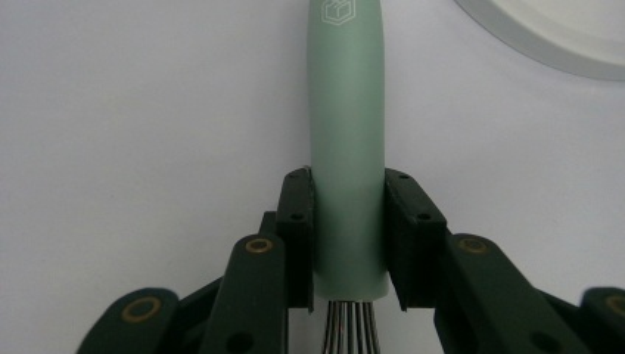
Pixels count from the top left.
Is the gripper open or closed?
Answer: It is closed around a pale green handle.
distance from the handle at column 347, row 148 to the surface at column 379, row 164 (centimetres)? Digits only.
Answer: 1.1
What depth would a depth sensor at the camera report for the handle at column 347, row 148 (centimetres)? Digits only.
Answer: 8.9
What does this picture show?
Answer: A black two-fingered gripper is around the pale green handle of a utensil with metal wires, above a white surface with part of a round white object at the top right.
